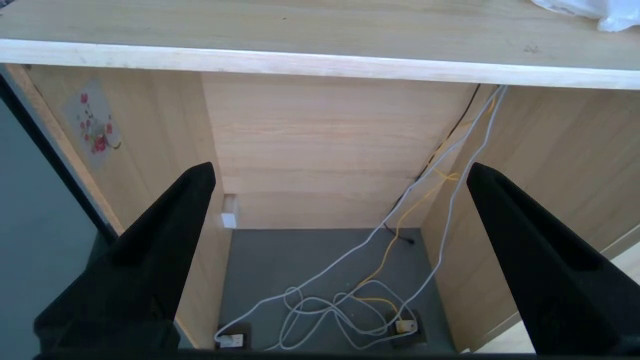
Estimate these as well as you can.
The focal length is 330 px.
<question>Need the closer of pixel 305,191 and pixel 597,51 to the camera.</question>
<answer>pixel 597,51</answer>
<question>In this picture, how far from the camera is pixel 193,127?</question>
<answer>742mm</answer>
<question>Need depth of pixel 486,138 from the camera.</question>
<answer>915mm</answer>
